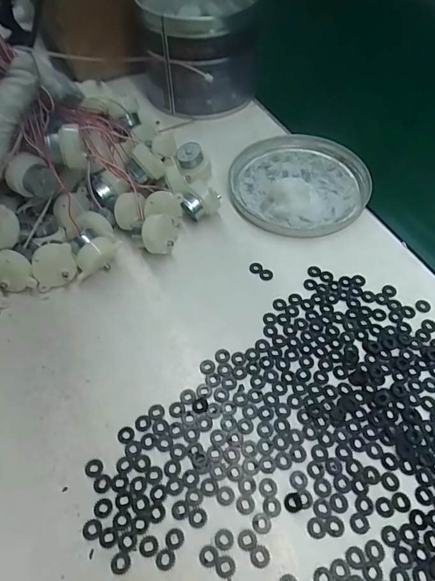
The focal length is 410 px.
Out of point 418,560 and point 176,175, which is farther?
point 176,175

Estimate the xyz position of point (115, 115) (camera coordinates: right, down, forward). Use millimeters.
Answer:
(-93, -159, 374)

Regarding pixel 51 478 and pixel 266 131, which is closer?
pixel 51 478

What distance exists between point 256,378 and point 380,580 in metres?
0.127

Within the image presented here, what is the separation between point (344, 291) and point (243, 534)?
18.6cm

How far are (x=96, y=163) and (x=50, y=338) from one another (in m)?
0.147

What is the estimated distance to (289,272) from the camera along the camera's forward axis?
12.98 inches

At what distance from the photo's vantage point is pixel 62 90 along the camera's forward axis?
1.018 ft

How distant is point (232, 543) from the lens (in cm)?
22.7

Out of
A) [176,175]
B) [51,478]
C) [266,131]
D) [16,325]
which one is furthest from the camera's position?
[266,131]

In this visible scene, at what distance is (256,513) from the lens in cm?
23.5

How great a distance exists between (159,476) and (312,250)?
0.209 metres

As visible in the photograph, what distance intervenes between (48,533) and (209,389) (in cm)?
12.2

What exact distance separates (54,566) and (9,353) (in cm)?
14.1

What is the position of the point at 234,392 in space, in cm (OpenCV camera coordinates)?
(1.1, 6.9, 27.8)

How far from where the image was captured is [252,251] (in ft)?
1.141

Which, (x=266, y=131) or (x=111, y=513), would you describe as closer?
(x=111, y=513)

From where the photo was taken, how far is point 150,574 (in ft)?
0.721

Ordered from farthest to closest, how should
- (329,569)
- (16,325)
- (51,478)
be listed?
(16,325)
(51,478)
(329,569)

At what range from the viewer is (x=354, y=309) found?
0.314 meters

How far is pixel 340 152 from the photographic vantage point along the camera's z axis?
0.413 m

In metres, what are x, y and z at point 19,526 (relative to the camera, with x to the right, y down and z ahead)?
(-0.111, 0.132, 0.231)

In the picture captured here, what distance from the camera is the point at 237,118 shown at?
0.455m
